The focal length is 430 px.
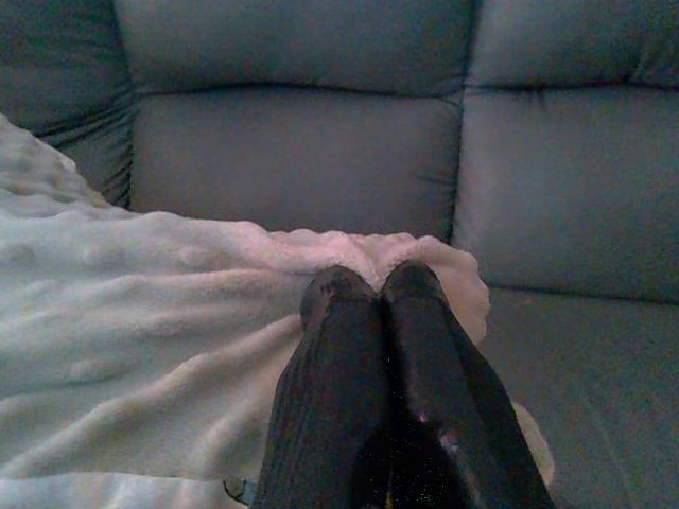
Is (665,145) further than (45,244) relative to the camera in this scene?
Yes

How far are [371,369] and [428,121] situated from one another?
57.9cm

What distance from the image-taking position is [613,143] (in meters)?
0.533

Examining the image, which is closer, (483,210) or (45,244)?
(45,244)

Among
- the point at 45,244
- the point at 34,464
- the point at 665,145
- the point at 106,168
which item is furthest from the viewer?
the point at 106,168

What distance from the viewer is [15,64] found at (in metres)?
0.625

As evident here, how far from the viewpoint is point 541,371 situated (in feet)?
1.550

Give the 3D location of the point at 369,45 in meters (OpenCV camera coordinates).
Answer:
(0.038, -0.267, 0.557)

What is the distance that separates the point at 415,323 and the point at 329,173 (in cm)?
56.3

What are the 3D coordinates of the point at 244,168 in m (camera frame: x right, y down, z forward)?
(-0.144, -0.122, 0.641)

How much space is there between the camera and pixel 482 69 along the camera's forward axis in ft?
1.837

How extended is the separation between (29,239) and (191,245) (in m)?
0.047

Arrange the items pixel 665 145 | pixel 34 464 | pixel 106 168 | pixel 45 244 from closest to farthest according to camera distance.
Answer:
pixel 34 464, pixel 45 244, pixel 665 145, pixel 106 168

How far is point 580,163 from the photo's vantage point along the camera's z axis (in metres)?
0.542

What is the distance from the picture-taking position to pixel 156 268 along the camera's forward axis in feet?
0.389

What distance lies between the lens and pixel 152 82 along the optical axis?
662 mm

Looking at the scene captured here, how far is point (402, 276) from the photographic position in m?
0.092

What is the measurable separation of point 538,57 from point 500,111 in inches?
2.98

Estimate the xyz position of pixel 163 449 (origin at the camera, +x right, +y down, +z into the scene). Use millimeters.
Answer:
(-38, 43, 91)

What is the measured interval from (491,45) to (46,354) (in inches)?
22.96

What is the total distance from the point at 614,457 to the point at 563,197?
306mm

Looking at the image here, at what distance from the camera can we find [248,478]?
0.287 feet
